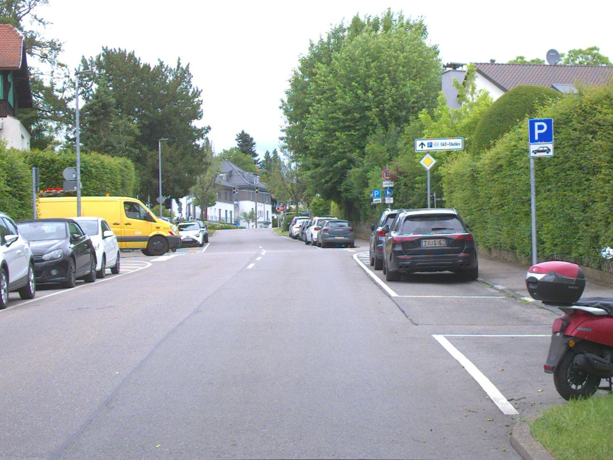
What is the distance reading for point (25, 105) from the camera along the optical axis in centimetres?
7136

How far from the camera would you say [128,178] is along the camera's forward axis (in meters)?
66.3

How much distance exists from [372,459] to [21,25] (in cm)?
6511

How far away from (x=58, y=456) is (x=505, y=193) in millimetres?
26279

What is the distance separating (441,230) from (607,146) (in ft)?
15.8

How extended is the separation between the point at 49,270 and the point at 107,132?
2021 inches

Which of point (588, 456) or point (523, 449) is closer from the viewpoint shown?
point (588, 456)

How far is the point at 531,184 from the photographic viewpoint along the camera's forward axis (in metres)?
29.7

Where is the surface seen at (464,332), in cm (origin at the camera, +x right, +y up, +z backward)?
(194, -124, -1608)

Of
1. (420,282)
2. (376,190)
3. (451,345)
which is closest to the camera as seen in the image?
(451,345)

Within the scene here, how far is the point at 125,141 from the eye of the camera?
250ft

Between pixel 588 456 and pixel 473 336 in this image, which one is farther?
pixel 473 336

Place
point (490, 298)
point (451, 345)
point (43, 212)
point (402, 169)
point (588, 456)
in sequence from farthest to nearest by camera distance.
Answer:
point (402, 169) > point (43, 212) > point (490, 298) > point (451, 345) > point (588, 456)

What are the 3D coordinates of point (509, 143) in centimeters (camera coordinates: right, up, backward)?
(552, 232, -3560)

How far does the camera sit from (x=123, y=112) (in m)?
76.3

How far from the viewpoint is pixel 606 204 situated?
76.5 ft

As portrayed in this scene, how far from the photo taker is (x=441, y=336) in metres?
15.4

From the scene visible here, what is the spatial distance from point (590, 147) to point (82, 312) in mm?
10103

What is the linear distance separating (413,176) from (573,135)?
4399 centimetres

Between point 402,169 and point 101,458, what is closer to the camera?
point 101,458

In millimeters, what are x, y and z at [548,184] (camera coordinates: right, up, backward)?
(5162, 967, -27975)

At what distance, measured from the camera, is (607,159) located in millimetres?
22615

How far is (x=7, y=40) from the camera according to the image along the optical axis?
69.1 meters
